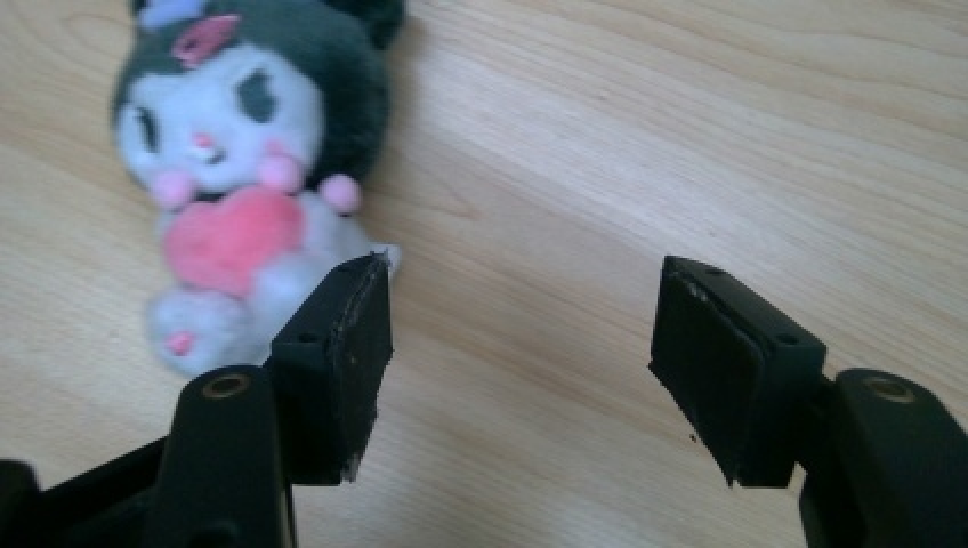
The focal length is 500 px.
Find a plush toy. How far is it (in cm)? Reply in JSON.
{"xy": [256, 245], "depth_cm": 10.9}
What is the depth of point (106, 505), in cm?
6.1
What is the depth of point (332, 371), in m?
0.069
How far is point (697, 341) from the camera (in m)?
0.086
